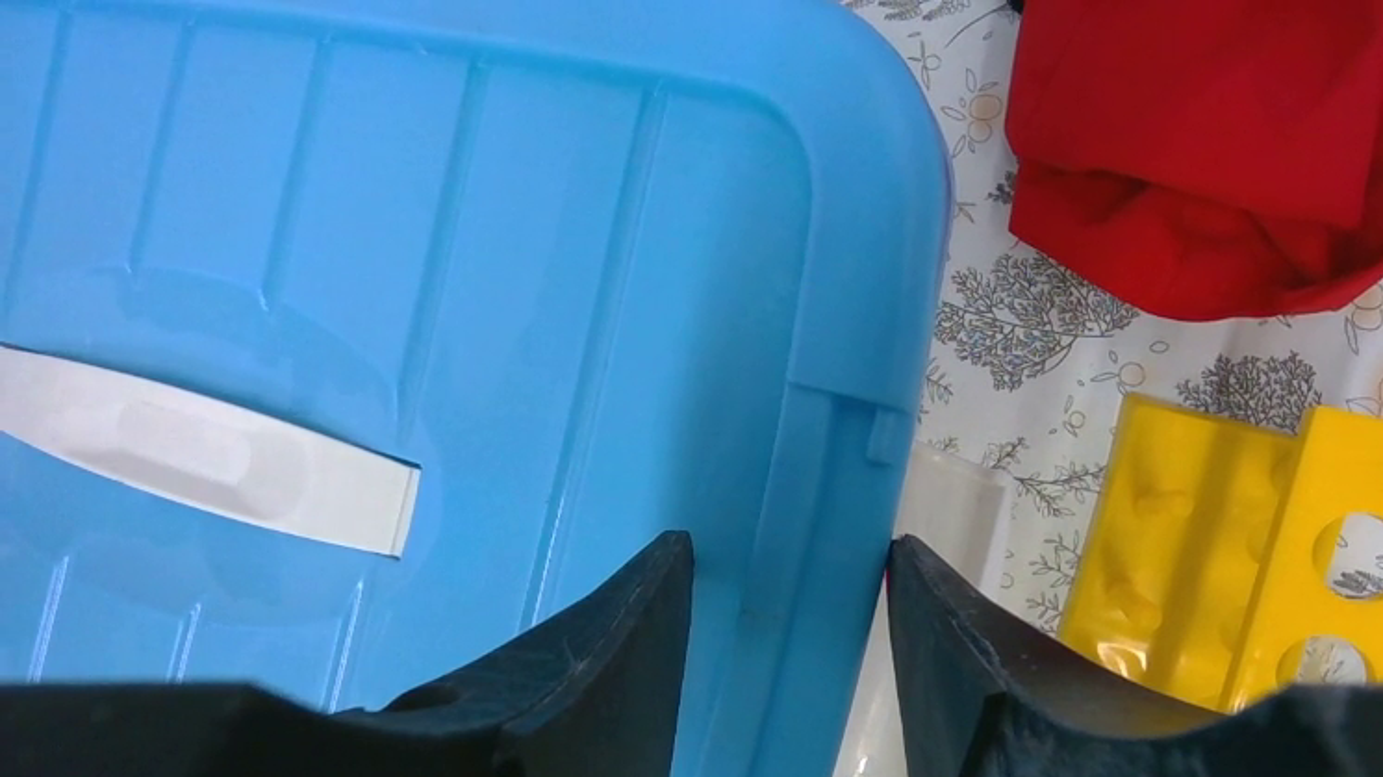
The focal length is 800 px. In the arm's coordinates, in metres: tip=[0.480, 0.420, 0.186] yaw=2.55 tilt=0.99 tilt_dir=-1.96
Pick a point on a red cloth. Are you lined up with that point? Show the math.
Red cloth: pixel (1257, 140)
Going straight down, the gripper lands at: (789, 552)
Error right in the image ≈ 0.112 m
Error up in the image ≈ 0.124 m
Image right, in the arm's axes = (cos(yaw), sin(yaw)) = (cos(2.55), sin(2.55)) = (-0.830, 0.558)
Image up, in the arm's axes = (-sin(yaw), cos(yaw)) = (-0.558, -0.830)
Move = error right × image right + error up × image up = 0.112 × (-0.830, 0.558) + 0.124 × (-0.558, -0.830) = (-0.162, -0.040) m
Target = tip + move = (0.480, 0.420) + (-0.162, -0.040) = (0.318, 0.380) m
Length of the move = √((-0.162)² + (-0.040)²) = 0.167 m
Lined up (within 0.02 m)? 0.167 ≥ 0.02, so no
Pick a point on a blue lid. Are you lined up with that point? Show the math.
Blue lid: pixel (527, 236)
Going straight down, the gripper lands at: (789, 552)
Error right in the image ≈ -0.053 m
Error up in the image ≈ 0.063 m
Image right, in the arm's axes = (cos(yaw), sin(yaw)) = (cos(2.55), sin(2.55)) = (-0.830, 0.558)
Image up, in the arm's axes = (-sin(yaw), cos(yaw)) = (-0.558, -0.830)
Move = error right × image right + error up × image up = -0.053 × (-0.830, 0.558) + 0.063 × (-0.558, -0.830) = (0.009, -0.082) m
Target = tip + move = (0.480, 0.420) + (0.009, -0.082) = (0.489, 0.338) m
Length of the move = √(0.009² + (-0.082)²) = 0.082 m
Lined up (within 0.02 m)? 0.082 ≥ 0.02, so no
